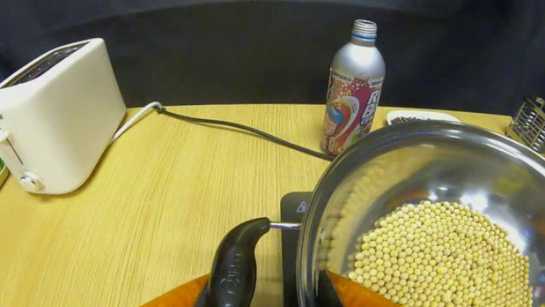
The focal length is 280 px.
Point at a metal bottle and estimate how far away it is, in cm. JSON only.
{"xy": [353, 93], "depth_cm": 27.7}
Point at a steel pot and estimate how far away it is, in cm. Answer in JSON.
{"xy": [472, 173], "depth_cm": 20.9}
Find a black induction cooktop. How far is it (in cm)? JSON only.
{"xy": [293, 203], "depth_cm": 29.2}
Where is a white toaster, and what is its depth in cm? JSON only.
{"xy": [53, 116], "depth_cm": 23.3}
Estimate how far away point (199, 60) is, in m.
0.495
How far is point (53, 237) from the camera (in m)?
0.236
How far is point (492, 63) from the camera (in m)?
0.494
